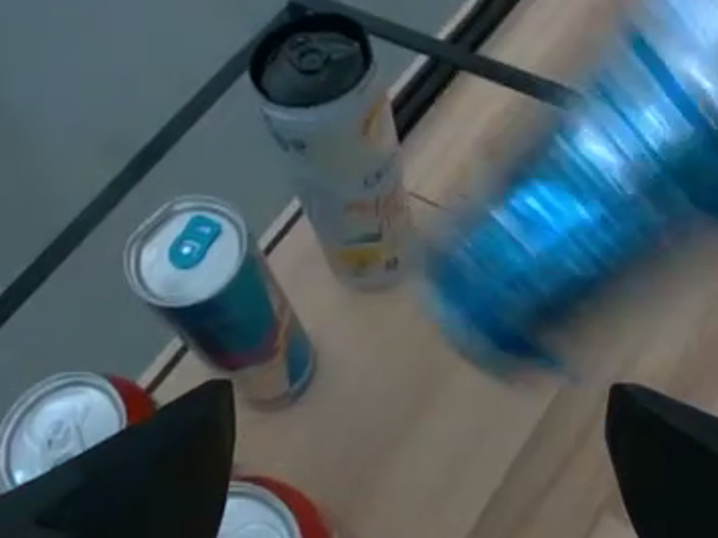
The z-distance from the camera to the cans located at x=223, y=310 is 26.8cm.
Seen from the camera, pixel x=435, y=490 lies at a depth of 33.1cm.
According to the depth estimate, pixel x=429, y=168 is 49.6cm from the camera.
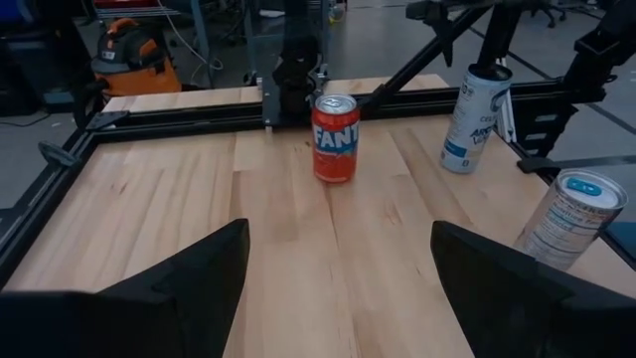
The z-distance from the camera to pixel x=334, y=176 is 47.1cm.
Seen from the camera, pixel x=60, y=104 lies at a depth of 243.1cm.
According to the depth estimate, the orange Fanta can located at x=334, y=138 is 42.7cm from the camera.
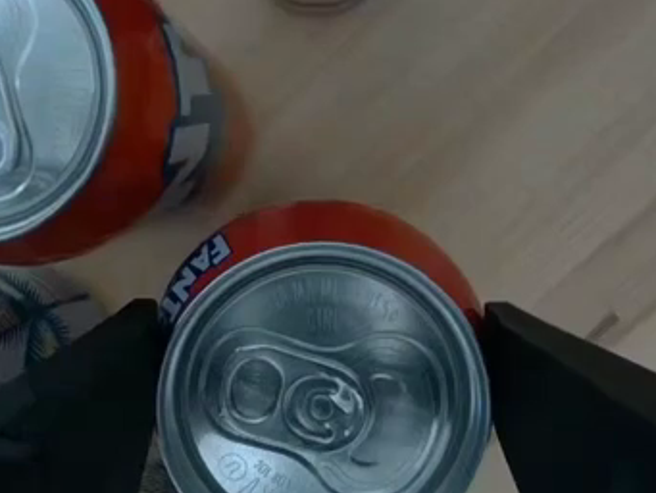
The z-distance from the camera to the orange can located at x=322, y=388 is 9.1cm.
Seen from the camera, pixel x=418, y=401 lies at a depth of 9.1cm.
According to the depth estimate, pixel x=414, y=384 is 9.1cm from the camera.
